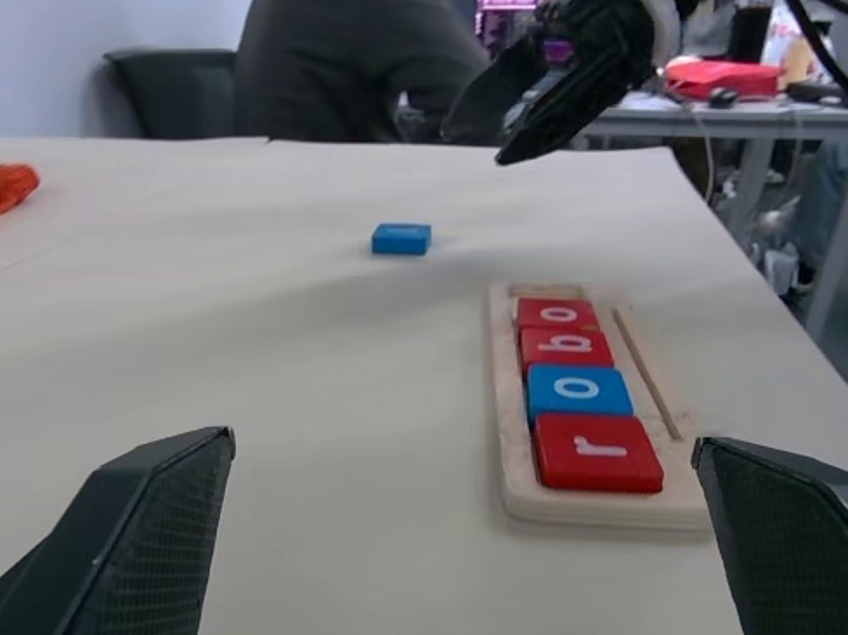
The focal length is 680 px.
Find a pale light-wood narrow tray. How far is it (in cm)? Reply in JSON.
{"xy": [651, 405], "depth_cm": 22.0}
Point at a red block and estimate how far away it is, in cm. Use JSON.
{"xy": [604, 453], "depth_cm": 18.3}
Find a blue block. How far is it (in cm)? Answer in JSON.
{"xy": [581, 391], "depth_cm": 21.4}
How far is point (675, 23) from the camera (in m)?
0.289
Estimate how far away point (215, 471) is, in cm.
9.7
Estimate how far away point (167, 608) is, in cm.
7.5
